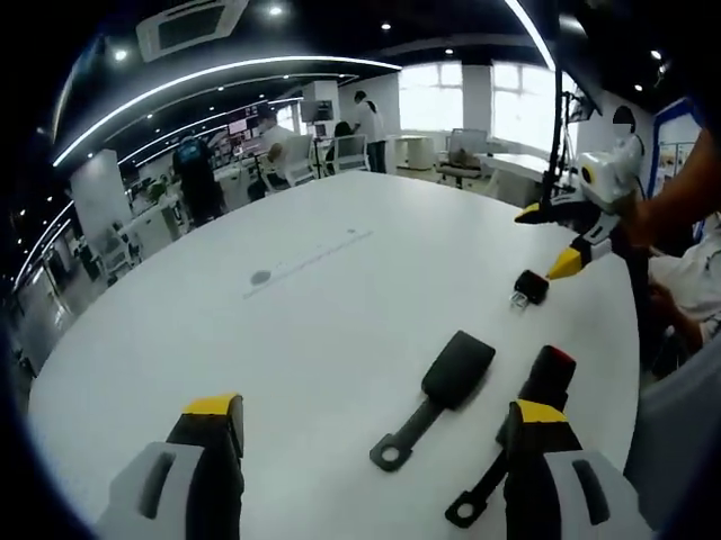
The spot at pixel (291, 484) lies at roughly 14.8cm from the camera.
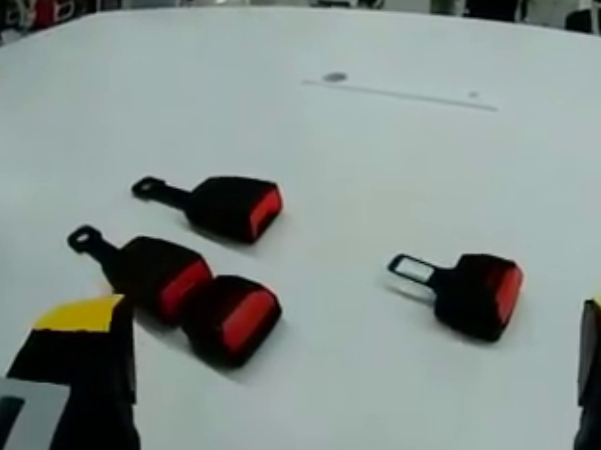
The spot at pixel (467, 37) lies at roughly 82.3cm from the camera.
